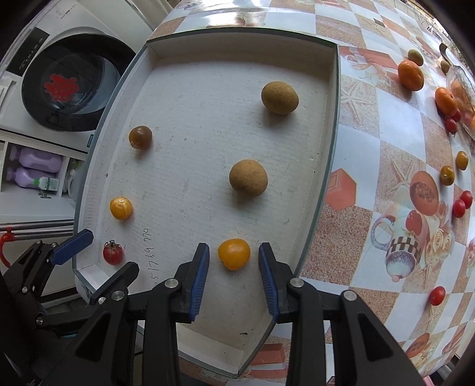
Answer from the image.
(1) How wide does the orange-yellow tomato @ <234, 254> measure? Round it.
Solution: 2 centimetres
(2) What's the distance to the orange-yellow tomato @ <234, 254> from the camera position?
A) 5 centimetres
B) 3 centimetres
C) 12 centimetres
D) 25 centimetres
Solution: C
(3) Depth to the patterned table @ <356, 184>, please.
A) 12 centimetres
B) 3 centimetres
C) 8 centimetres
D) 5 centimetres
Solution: A
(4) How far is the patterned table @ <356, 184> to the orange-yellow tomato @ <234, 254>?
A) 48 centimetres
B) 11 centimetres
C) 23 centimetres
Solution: B
